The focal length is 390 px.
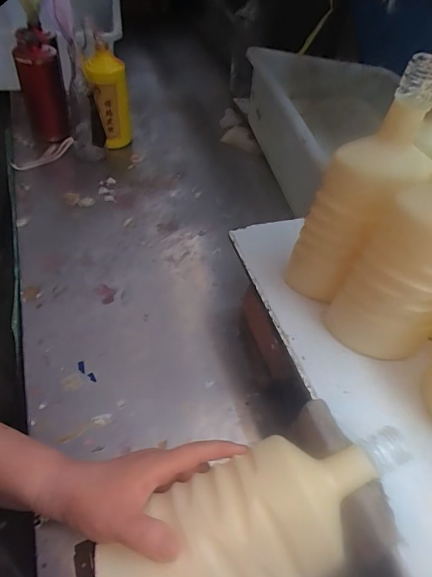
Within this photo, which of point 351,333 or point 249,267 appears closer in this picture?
point 351,333

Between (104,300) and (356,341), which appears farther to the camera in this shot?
(104,300)

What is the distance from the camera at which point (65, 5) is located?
0.584m

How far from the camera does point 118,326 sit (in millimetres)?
552

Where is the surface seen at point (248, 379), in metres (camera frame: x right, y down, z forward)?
(0.043, 0.120, 0.519)

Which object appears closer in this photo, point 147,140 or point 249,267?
point 249,267

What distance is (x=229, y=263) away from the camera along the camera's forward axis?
64.3 cm

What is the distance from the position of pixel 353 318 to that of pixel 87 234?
43.6 cm

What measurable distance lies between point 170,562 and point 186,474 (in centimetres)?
7.1

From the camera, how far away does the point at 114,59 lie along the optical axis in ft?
2.179

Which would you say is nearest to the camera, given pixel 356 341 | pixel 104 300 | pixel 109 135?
pixel 356 341

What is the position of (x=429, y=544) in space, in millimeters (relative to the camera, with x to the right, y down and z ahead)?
(167, 200, 308)

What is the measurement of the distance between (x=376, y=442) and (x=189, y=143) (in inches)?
27.69

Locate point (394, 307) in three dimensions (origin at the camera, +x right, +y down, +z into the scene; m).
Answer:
(0.168, 0.018, 0.371)

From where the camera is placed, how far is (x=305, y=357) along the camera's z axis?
1.363 ft

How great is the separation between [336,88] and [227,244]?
1.395 ft

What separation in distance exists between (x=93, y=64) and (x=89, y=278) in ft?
1.181

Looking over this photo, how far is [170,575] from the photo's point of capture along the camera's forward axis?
0.272 metres

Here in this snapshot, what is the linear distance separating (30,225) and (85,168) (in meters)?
0.176

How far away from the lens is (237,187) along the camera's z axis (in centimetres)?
76.9

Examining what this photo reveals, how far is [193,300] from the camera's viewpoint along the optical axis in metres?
0.599

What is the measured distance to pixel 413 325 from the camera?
375 mm

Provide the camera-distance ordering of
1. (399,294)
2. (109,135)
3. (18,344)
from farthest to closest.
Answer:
(109,135), (18,344), (399,294)
